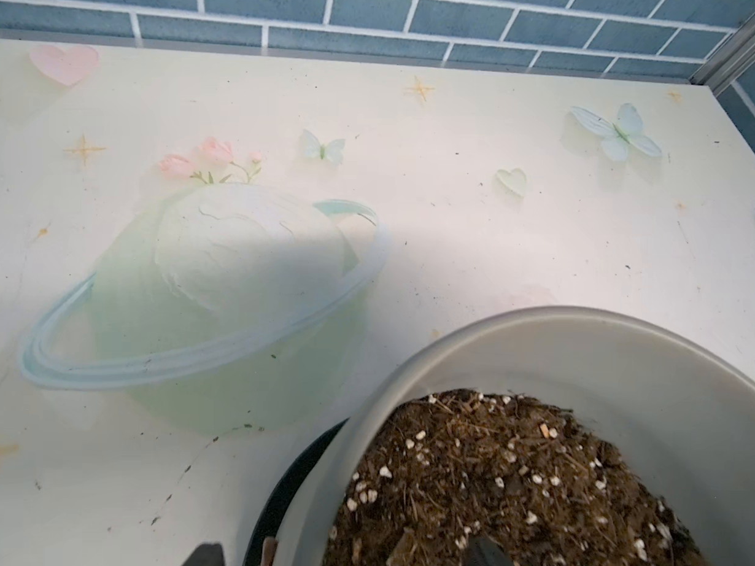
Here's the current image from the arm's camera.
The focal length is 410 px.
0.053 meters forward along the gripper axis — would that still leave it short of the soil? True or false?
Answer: True.
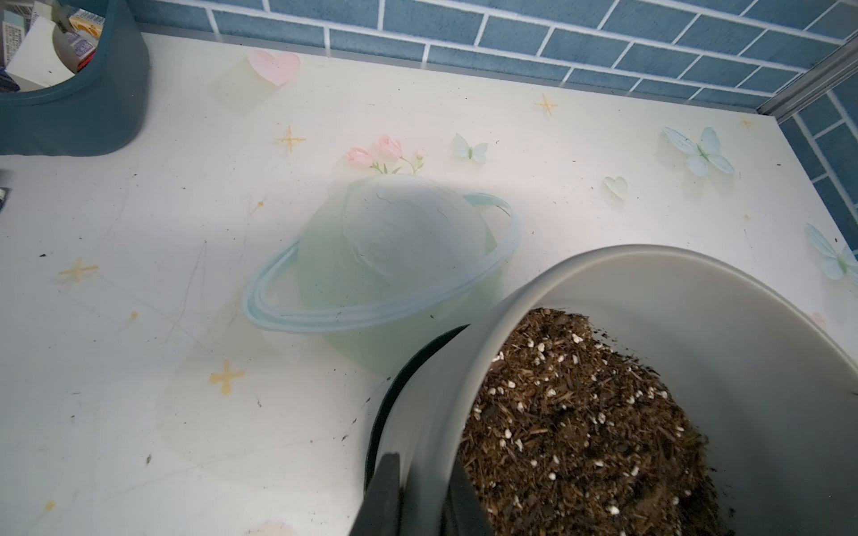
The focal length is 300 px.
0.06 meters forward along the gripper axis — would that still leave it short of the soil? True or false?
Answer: False.
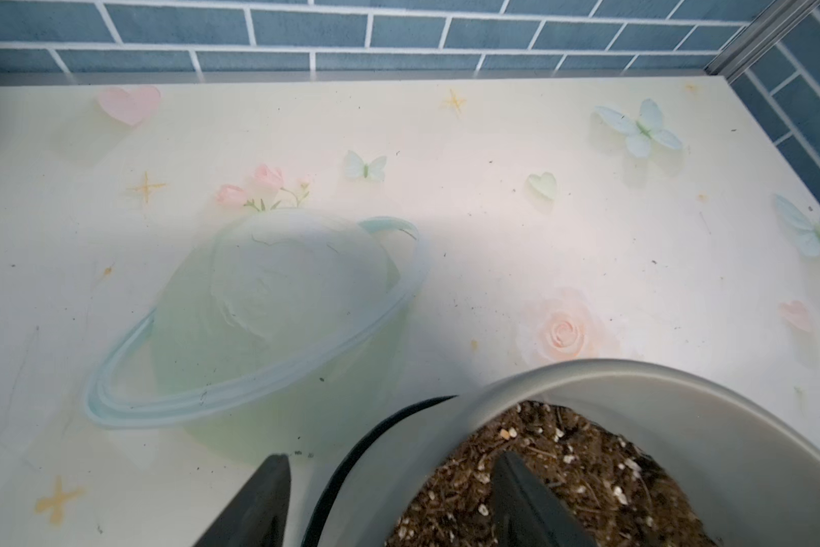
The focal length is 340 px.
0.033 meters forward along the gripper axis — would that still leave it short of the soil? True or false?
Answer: True.
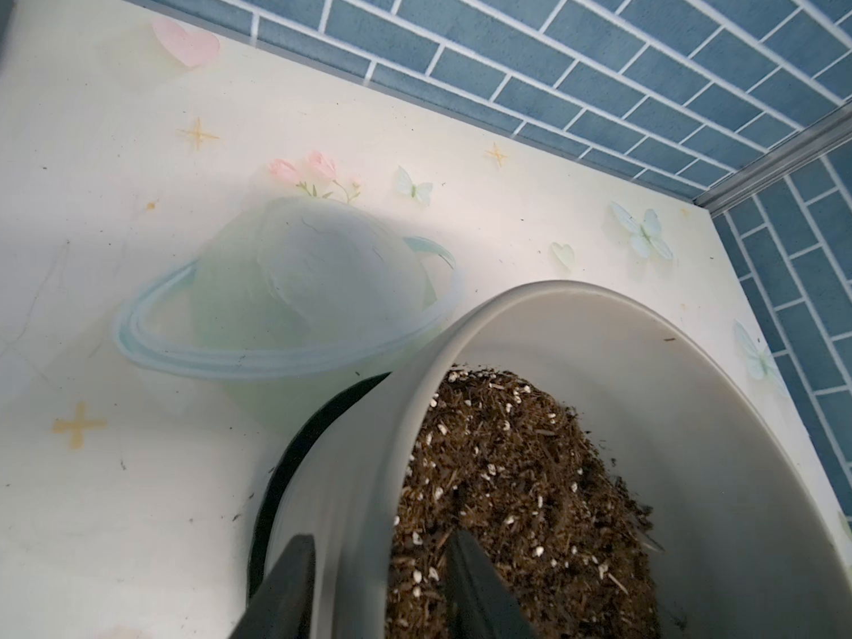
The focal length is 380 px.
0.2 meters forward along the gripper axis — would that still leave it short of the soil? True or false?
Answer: False.
